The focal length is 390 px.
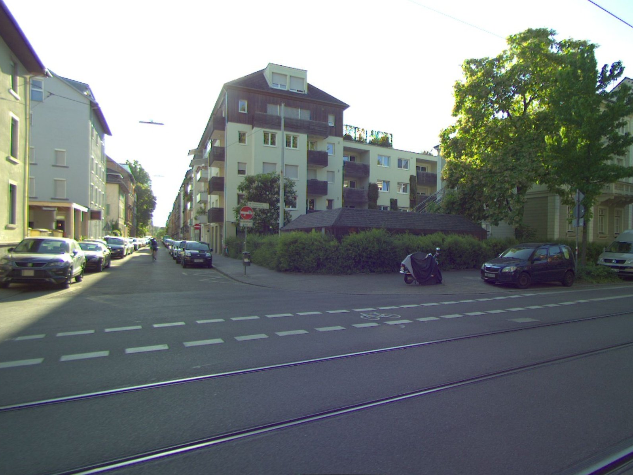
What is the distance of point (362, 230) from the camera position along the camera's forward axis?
17.1 meters

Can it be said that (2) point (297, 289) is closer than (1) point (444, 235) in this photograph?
Yes

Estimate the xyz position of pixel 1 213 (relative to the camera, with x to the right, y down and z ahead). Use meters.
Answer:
(-13.92, -1.04, 18.16)

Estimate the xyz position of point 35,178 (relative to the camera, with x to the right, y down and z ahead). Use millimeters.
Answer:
(-25303, -5120, 36805)

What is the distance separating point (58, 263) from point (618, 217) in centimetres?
3581

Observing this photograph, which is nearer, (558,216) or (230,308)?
(230,308)

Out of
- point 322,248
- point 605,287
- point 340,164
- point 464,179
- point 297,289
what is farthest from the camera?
point 340,164

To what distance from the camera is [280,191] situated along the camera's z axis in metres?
25.4

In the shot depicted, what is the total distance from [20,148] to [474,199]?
24.8 meters

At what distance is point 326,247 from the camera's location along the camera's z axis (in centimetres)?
1683

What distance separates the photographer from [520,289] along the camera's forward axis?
473 inches

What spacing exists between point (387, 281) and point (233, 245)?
2033 cm

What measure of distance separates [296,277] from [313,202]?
83.9 ft

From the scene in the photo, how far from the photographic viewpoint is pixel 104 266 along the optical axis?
65.8ft

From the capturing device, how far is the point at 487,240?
804 inches

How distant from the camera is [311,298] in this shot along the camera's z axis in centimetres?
973

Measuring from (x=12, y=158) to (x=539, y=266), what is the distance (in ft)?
77.8

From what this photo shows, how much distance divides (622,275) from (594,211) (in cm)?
1147

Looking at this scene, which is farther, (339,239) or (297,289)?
(339,239)

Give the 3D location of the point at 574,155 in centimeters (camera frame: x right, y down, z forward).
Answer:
(1143, -350, 1663)

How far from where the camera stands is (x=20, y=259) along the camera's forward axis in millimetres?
12003

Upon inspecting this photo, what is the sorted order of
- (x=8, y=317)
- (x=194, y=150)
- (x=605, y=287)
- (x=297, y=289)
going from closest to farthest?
1. (x=8, y=317)
2. (x=297, y=289)
3. (x=605, y=287)
4. (x=194, y=150)

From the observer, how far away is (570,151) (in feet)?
56.3
